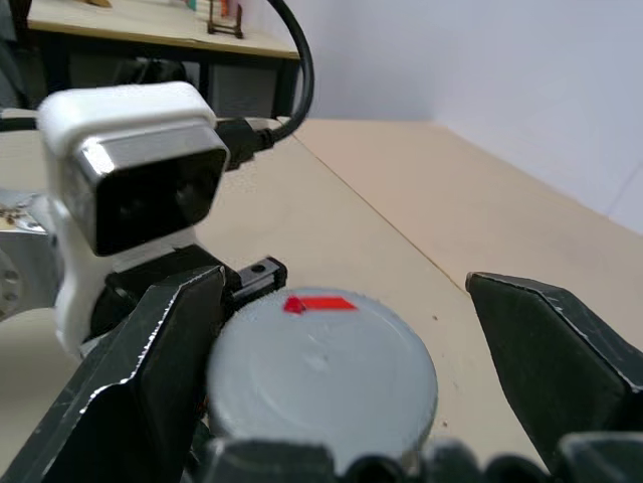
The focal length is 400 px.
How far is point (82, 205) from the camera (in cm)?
10.9
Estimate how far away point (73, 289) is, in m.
0.14
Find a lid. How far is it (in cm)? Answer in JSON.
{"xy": [323, 363], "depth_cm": 7.8}
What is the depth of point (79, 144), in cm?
10.3
